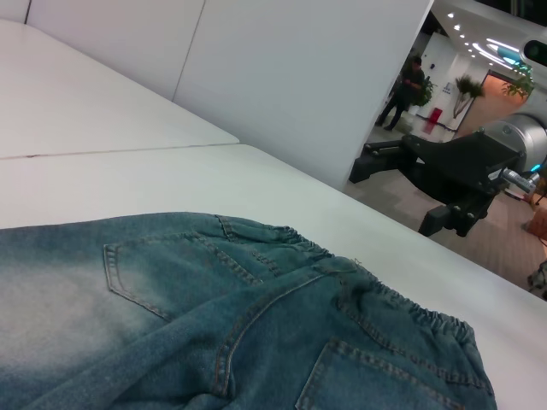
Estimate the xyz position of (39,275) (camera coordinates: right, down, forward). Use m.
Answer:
(-0.159, 0.047, 0.367)

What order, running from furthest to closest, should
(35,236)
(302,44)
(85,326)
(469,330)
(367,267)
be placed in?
(302,44)
(367,267)
(469,330)
(35,236)
(85,326)

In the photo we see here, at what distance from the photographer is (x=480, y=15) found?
14.262ft

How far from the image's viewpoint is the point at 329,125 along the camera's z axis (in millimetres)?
948

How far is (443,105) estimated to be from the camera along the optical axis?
4.594 meters

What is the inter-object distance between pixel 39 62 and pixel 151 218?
1.875 ft

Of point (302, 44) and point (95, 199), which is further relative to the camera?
point (302, 44)

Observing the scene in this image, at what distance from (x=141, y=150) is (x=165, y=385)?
0.446 m

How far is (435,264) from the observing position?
0.740m

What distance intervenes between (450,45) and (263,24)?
398.6cm

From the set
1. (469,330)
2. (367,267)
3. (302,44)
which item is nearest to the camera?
(469,330)

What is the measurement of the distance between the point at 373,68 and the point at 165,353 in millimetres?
715

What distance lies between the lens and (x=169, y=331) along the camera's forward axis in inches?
12.62

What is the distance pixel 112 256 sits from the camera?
0.422 m

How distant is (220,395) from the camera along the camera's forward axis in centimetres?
32.0

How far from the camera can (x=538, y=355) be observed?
580 mm

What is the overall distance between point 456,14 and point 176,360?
473.9 centimetres

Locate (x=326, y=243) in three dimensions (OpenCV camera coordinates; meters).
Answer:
(0.074, 0.045, 0.651)

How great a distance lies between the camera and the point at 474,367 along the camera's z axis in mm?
467

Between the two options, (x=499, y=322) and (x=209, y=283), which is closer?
(x=209, y=283)

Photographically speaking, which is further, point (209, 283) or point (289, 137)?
point (289, 137)

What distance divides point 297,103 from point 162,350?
0.724 m

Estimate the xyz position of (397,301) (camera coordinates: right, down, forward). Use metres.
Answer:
(0.132, 0.095, 0.531)
